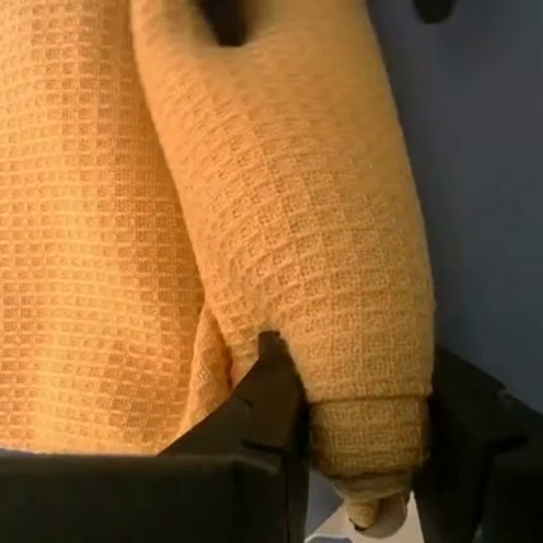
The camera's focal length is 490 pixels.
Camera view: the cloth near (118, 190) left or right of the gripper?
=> left
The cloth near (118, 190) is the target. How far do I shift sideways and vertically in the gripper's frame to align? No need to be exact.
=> left: 5 centimeters, then up: 4 centimeters
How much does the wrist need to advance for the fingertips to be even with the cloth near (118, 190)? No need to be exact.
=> approximately 2 centimeters
